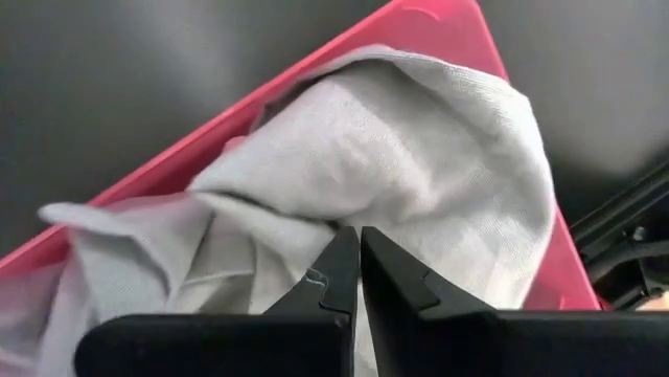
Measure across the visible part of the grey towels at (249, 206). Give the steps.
True size ≈ 15.6 cm
Endpoints: (68, 234), (547, 161)
Size in pixels = √((547 - 68)² + (234 - 161)²) = 485 px
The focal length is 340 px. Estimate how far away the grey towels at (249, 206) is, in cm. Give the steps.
Depth = focal length × true size / size in pixels = 340 × 15.6 / 485 = 10.9 cm
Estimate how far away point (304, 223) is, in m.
0.11
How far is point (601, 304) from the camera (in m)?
0.23
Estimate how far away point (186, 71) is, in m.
0.16
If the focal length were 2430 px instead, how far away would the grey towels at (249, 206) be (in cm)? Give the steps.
Depth = focal length × true size / size in pixels = 2430 × 15.6 / 485 = 78.2 cm
